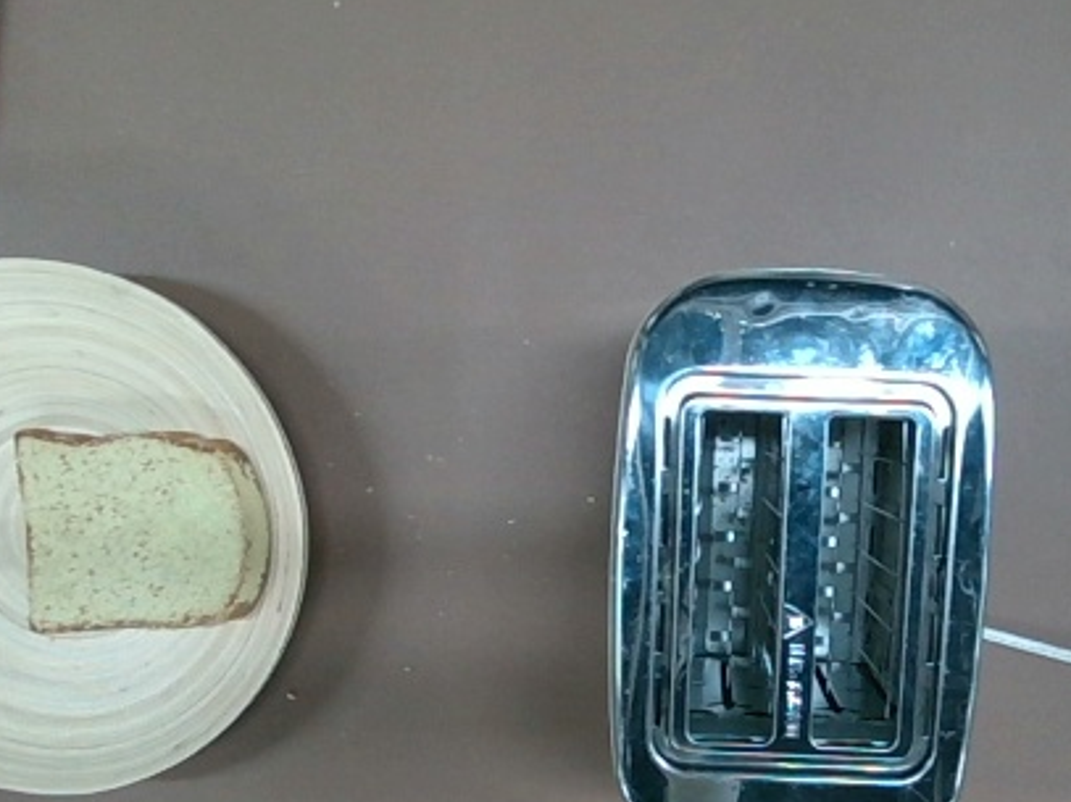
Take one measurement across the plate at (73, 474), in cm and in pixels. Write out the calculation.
True size ≈ 29.8 cm
Opposite edges: (73, 266), (73, 792)
Apparent size = 792 - 266 = 526 px
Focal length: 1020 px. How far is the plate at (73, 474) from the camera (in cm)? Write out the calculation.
Depth = focal length * true size / apparent size = 1020 * 29.8 / 526 = 57.8 cm
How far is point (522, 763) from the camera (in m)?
0.617
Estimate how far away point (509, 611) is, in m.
0.607
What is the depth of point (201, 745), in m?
0.578
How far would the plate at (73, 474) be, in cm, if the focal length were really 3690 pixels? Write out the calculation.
Depth = focal length * true size / apparent size = 3690 * 29.8 / 526 = 209.1 cm
